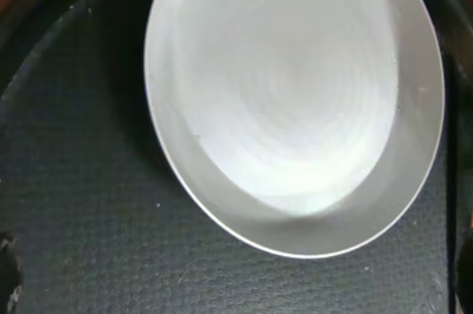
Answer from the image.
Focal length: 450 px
The plate @ x=294, y=94 is to the right of the end effector, true?
Yes.

what depth is the plate @ x=294, y=94 at
In mm, please.
Approximately 251 mm.

